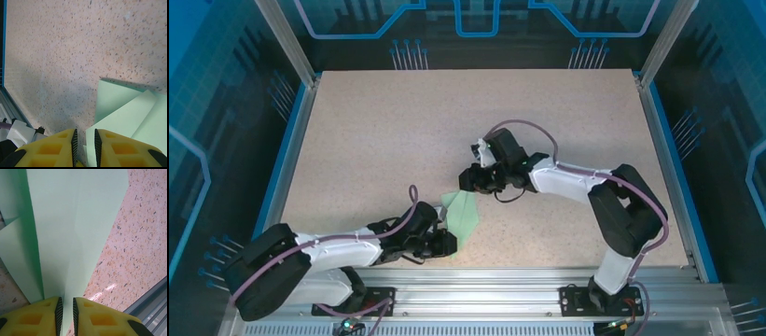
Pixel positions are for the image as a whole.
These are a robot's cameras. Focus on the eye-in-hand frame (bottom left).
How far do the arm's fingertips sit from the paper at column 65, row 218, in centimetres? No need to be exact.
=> 5 centimetres
